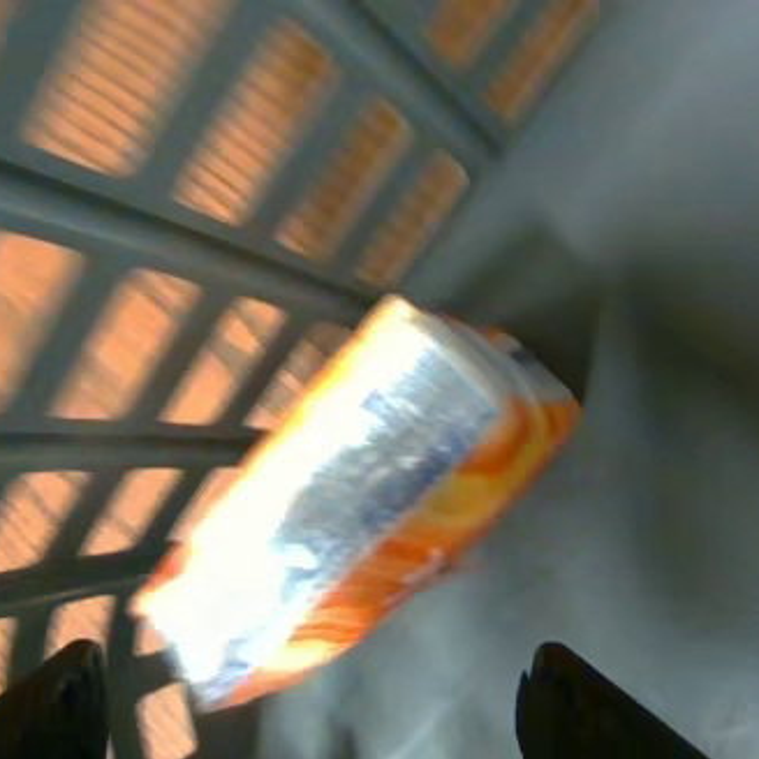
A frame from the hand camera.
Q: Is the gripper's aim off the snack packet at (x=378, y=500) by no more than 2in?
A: yes
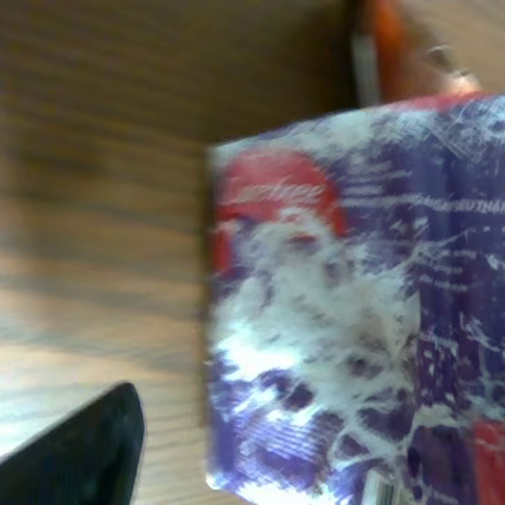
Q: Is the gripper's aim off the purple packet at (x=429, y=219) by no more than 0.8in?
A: no
